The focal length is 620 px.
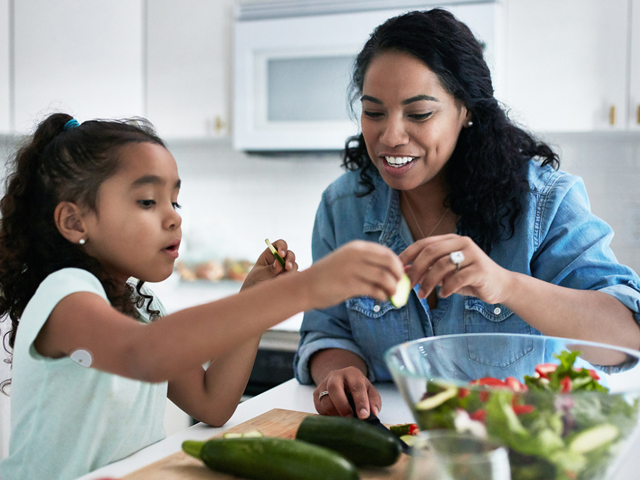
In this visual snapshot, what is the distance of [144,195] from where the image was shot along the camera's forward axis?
3.34 feet

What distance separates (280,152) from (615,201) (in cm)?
149

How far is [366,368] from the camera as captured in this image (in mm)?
1335

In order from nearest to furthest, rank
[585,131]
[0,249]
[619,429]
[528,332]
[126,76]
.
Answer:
[619,429], [0,249], [528,332], [585,131], [126,76]

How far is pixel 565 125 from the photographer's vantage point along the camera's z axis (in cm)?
241

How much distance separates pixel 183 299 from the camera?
9.30 feet

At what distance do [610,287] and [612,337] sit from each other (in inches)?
3.8

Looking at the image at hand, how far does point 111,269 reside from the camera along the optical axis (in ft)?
3.53

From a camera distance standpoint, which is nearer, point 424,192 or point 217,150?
point 424,192

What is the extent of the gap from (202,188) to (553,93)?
71.7 inches

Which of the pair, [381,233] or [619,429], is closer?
[619,429]

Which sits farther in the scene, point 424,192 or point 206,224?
point 206,224

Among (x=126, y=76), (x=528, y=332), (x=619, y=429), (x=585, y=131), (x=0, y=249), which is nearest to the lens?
(x=619, y=429)

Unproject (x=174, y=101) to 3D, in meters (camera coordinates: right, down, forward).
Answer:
(-0.70, -0.67, 2.98)

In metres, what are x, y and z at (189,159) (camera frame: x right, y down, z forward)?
(-0.70, -0.43, 3.34)

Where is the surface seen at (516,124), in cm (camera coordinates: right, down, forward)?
(46, -27, 147)

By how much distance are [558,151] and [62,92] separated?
2.18 meters

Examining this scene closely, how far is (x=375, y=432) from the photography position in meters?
0.80

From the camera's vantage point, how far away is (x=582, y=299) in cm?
112

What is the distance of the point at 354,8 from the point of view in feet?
8.53

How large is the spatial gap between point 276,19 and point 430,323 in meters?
1.83

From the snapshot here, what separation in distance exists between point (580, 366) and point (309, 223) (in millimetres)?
2360

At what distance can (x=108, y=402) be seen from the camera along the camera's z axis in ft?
3.21
